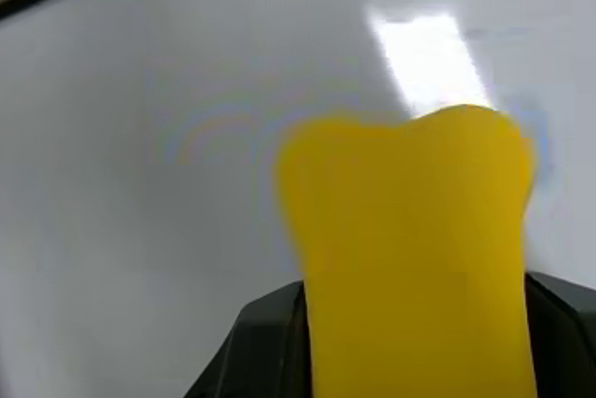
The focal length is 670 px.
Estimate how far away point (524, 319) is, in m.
0.080
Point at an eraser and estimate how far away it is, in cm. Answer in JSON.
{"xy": [428, 380], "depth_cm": 7.8}
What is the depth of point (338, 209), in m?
0.086
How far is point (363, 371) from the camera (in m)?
0.077
